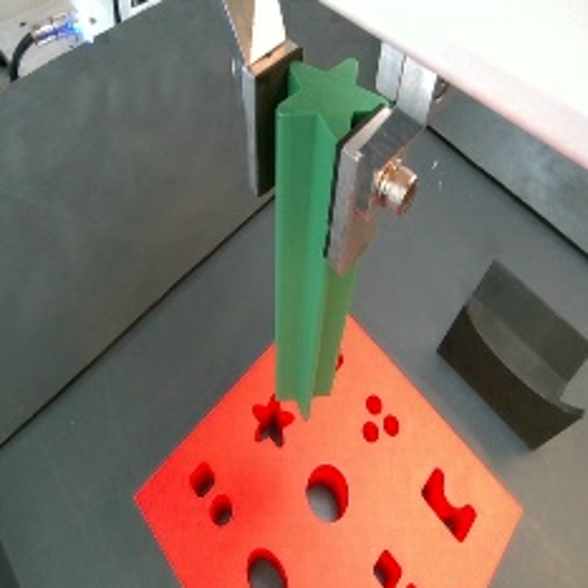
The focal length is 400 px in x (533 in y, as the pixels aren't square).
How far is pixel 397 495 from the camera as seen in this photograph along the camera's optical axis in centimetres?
33.1

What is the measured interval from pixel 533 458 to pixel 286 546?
0.875 ft

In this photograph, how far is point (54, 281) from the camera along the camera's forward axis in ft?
1.244

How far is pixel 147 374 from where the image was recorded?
0.412m

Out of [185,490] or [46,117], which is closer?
[185,490]

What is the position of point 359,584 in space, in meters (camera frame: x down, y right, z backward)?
(0.166, 0.050, -0.303)

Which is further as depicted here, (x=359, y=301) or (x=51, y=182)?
(x=359, y=301)

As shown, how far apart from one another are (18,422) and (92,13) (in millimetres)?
540

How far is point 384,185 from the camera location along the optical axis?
0.110 meters

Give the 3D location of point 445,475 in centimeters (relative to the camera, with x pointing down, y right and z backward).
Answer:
(11.7, 12.9, -34.1)

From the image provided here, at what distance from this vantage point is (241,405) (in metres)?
0.355

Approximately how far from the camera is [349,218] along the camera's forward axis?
123 millimetres

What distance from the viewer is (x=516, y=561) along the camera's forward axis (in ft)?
1.190

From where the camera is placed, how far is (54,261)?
37.7 centimetres

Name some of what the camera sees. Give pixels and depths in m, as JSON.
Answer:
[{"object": "red block", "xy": [460, 543], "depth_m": 0.320}]

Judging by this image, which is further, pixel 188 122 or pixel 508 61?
pixel 188 122

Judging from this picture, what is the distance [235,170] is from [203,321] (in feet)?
0.478

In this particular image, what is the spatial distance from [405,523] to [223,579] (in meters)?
0.147
